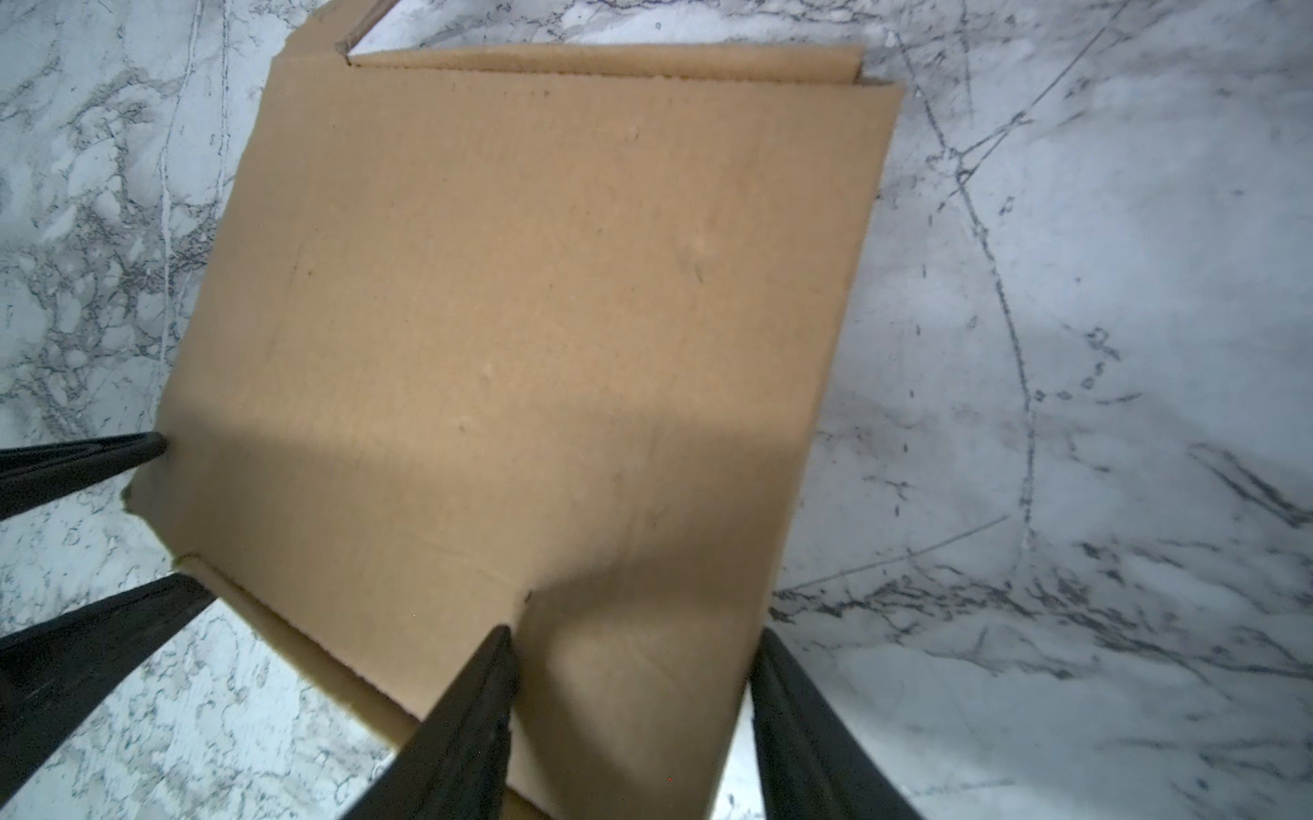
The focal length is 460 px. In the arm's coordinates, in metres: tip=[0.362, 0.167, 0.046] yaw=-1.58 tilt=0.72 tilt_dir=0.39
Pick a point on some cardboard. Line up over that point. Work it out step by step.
Cardboard: at (489, 402)
Where the gripper would land: (643, 659)
Error right in the picture ≈ -0.035 m
Error up in the picture ≈ 0.051 m
Picture right, in the arm's axes = (cos(yaw), sin(yaw)) = (cos(-1.58), sin(-1.58)) = (-0.009, -1.000)
Picture up, in the arm's axes = (-sin(yaw), cos(yaw)) = (1.000, -0.009)
Move = error right × picture right + error up × picture up = -0.035 × (-0.009, -1.000) + 0.051 × (1.000, -0.009) = (0.051, 0.035) m
Target = tip + move = (0.362, 0.167) + (0.051, 0.035) = (0.413, 0.202) m
Length of the move = √(0.051² + 0.035²) = 0.062 m
Already lined up (within 0.02 m)? 0.062 ≥ 0.02, so no
